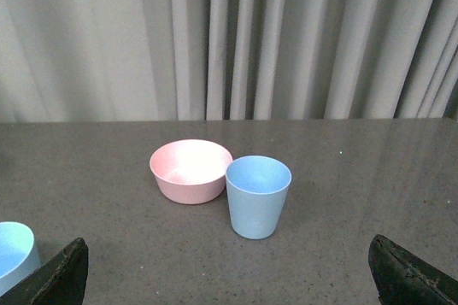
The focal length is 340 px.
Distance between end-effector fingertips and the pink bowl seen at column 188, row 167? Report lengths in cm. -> Approx. 44.9cm.
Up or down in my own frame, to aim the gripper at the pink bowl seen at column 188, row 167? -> Down.
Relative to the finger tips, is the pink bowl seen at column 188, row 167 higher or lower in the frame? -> Higher.
